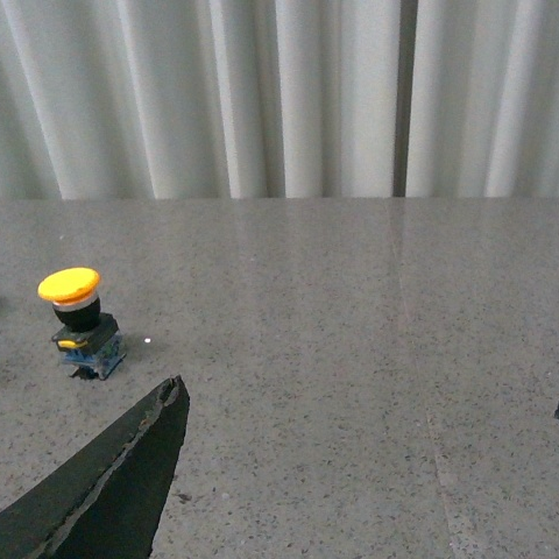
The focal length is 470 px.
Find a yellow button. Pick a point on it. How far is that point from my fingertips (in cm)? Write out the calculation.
Where the fingertips would meet: at (359, 389), depth ≈ 10.0 cm
Yellow button: at (70, 285), depth ≈ 31.3 cm
Ahead = object depth - fingertip depth = 31.3 - 10.0 = 21.3 cm
Right of the fingertips ≈ -18.0 cm
Down from the fingertips ≈ -2.2 cm
Total distance = sqrt(ahead^2 + right^2 + down^2) = sqrt(21.3^2 + (-18.0)^2 + (-2.2)^2) = 28.0 cm
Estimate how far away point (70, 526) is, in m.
0.061
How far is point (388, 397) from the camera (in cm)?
32.4
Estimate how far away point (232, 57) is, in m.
0.605
